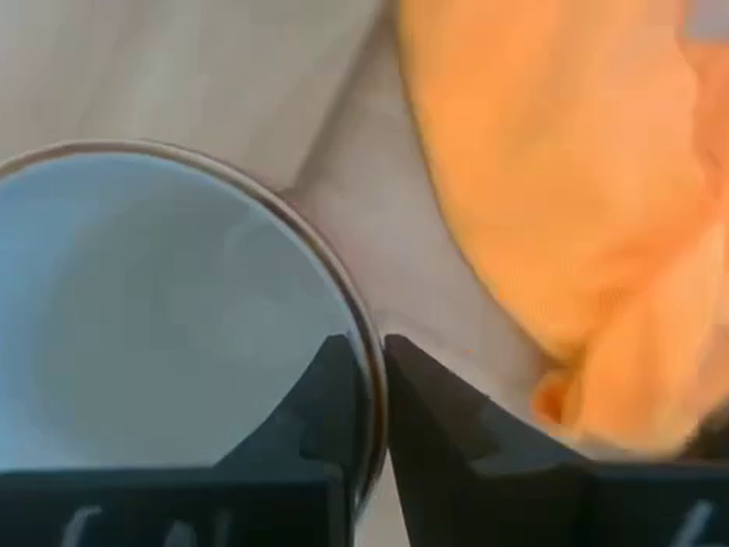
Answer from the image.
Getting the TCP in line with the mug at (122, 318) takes 5.1 cm to the left and 1.2 cm up.
